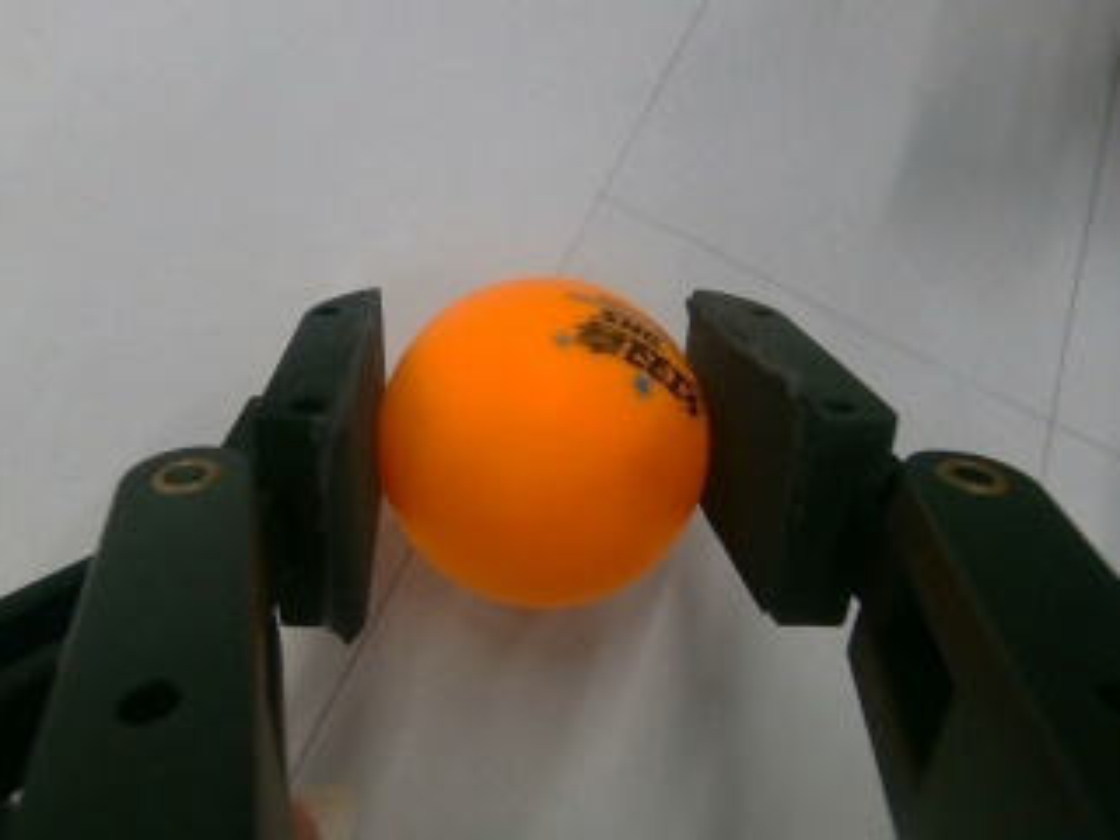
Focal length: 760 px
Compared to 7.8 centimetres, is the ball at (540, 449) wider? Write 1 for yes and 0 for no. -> 0
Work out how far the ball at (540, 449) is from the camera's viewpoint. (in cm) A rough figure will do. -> 8 centimetres
